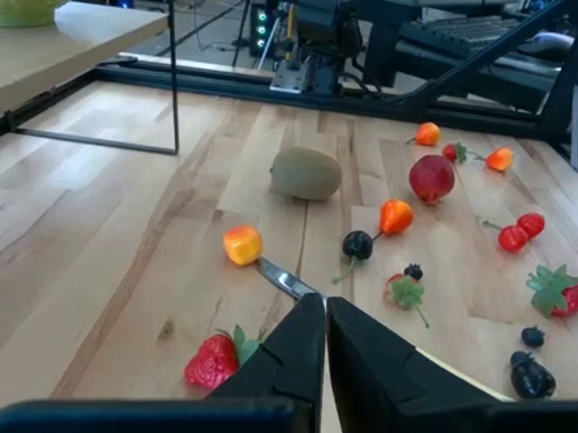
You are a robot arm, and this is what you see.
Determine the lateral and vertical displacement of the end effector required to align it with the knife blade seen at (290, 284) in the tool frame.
0.008 m to the left / 0.088 m down

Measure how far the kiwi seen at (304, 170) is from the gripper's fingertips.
0.317 m

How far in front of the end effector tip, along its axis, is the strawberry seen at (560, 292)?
0.193 m

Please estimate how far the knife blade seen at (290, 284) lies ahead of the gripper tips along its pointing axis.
0.196 m

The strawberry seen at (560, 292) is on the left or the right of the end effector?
right

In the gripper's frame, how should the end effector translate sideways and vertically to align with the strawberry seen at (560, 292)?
0.199 m to the right / 0.093 m down

